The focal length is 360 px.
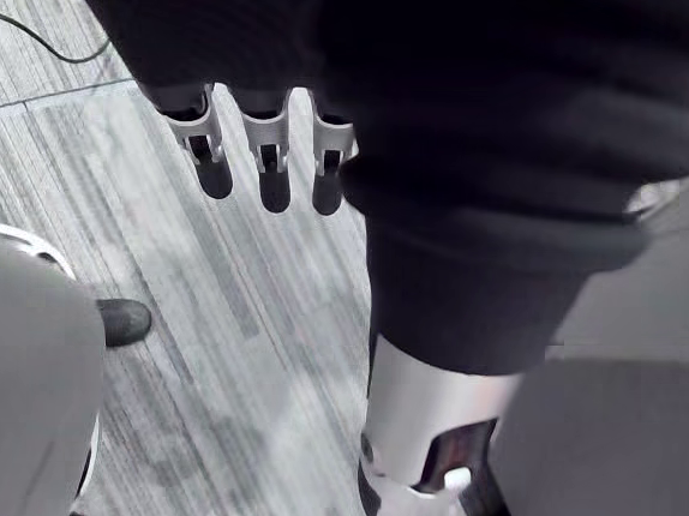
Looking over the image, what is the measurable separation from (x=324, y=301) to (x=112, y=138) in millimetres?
436

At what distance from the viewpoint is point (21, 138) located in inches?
20.97

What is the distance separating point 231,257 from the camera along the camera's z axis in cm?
61.1

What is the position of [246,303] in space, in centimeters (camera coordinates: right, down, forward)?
(-16.5, 7.5, 60.7)

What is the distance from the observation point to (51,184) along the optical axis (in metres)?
0.540

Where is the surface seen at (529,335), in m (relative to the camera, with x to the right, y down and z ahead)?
(0.033, 0.014, 0.064)

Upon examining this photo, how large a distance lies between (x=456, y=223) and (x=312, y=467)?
2.254ft

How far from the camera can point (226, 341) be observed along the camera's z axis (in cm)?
59.0

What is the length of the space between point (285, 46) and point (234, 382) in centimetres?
60.3

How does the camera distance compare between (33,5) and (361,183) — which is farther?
(33,5)

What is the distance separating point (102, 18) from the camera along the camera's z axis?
6.9 cm

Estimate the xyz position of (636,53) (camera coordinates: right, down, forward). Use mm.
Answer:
(33, -23, 40)

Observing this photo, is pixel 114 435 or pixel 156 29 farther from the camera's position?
pixel 114 435

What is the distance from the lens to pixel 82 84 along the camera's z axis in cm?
56.2

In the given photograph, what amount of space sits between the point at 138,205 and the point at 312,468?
1.736 ft

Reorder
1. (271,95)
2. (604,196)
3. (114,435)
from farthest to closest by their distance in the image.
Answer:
(114,435) → (271,95) → (604,196)

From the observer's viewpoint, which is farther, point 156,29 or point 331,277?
point 331,277

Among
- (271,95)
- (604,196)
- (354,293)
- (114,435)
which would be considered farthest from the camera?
(354,293)

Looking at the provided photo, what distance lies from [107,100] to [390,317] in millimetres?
691

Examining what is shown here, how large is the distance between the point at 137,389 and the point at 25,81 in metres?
0.490

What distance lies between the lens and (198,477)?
559 millimetres

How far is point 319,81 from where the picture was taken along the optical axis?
2.47 inches

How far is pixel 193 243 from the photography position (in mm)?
598
